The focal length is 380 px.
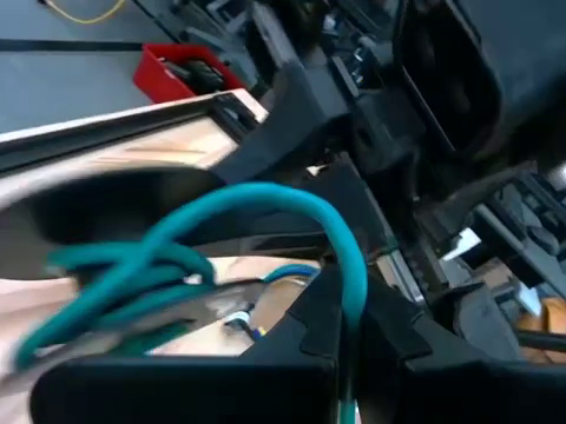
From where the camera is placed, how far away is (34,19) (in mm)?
1848

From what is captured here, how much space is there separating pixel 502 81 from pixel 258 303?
0.350 meters

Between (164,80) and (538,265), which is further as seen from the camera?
(164,80)

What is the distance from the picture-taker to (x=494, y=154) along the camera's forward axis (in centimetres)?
11.1

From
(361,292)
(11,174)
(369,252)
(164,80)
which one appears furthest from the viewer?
(164,80)

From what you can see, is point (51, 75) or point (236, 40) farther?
point (236, 40)

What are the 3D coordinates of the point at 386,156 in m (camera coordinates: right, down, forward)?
(0.035, -0.019, 0.129)

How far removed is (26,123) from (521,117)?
1.672 meters

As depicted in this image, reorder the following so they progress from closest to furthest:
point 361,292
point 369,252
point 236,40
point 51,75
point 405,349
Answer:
point 405,349
point 361,292
point 369,252
point 51,75
point 236,40

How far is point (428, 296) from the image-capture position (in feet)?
0.442

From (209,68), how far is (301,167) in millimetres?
2352

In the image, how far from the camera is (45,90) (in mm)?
1576

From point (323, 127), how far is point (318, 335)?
82 mm

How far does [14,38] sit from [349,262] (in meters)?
2.111

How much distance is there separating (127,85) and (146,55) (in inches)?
6.97

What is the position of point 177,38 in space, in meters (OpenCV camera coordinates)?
(-0.737, -1.216, 2.696)

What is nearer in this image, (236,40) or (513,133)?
(513,133)

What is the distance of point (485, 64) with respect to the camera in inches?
3.55

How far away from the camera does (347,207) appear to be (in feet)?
0.406

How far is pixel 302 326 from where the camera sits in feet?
0.218

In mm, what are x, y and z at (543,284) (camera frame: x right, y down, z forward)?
(645, 180, 915)

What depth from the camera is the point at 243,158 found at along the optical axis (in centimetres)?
13.3

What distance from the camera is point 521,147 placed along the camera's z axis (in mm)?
104
